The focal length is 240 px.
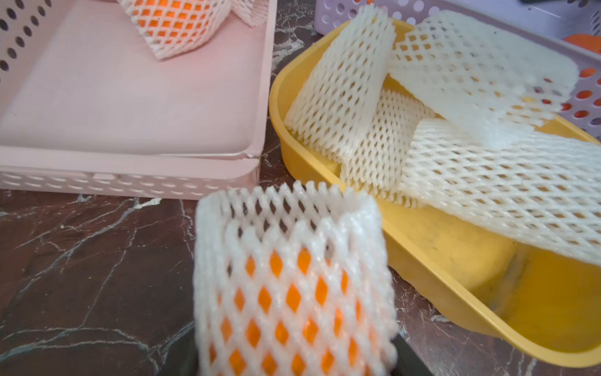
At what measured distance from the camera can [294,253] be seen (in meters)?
0.063

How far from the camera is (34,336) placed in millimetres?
152

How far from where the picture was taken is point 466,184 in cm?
15.9

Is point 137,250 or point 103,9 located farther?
point 103,9

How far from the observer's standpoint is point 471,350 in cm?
17.8

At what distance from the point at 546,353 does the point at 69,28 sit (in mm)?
471

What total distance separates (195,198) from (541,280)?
0.268m

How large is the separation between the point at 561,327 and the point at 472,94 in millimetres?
142

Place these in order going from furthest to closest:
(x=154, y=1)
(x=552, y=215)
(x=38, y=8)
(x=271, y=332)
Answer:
(x=38, y=8)
(x=154, y=1)
(x=552, y=215)
(x=271, y=332)

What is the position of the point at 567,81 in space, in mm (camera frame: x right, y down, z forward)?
(152, -57, 143)

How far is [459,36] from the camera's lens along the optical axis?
169mm

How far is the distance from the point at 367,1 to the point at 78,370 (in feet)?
1.199

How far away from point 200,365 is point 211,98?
23.1 centimetres

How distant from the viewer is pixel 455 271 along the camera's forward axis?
0.194 meters

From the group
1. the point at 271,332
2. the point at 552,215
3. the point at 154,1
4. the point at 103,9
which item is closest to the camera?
the point at 271,332

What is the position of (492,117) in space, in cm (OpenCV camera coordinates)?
(12.3, -4.2, 15.9)

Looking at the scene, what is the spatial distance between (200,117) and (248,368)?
221 mm

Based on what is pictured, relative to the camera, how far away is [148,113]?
227 mm

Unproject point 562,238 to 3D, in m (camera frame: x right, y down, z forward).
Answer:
(0.148, 0.027, 0.141)

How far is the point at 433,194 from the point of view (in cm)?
16.9

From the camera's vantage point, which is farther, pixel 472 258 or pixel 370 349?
pixel 472 258

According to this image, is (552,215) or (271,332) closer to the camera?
(271,332)

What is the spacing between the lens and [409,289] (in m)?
0.189
